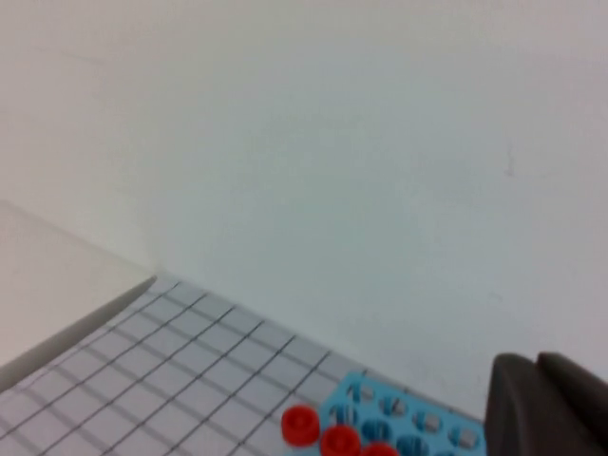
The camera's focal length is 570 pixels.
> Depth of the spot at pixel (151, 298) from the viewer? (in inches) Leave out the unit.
28.4
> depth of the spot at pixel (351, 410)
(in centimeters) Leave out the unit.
50.1
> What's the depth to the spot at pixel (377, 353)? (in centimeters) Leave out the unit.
58.2
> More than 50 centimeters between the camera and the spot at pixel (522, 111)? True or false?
False.
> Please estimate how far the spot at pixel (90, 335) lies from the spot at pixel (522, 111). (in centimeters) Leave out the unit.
52.5
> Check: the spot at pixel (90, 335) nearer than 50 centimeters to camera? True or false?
False.
